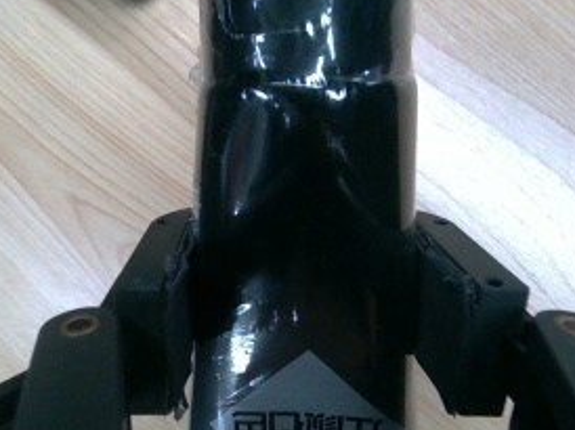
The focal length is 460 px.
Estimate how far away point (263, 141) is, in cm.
7.5
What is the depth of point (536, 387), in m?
0.065
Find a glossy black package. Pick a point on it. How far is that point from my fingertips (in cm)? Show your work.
Where the fingertips would meet: pixel (295, 244), depth ≈ 11.2 cm
Glossy black package: pixel (305, 185), depth ≈ 7.5 cm
Forward = object depth − fingertip depth = 7.5 − 11.2 = -3.7 cm
Right of the fingertips ≈ -0.1 cm
Down from the fingertips ≈ -1.2 cm
Straight-line distance = √(forward² + right² + down²) = √((-3.7)² + (-0.1)² + (-1.2)²) = 3.9 cm
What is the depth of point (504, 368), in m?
0.072
